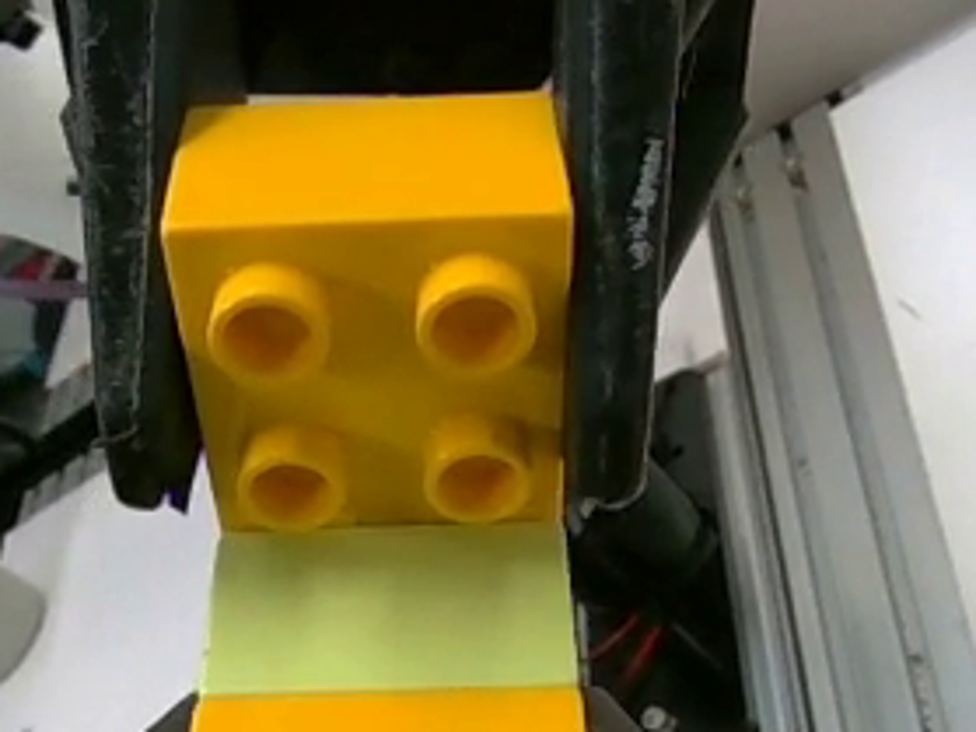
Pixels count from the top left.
**Estimate the actual length of the rectangular light green brick.**
1.2 in.

**I want to know how far the rectangular light green brick is from the camera.**
4.6 in.

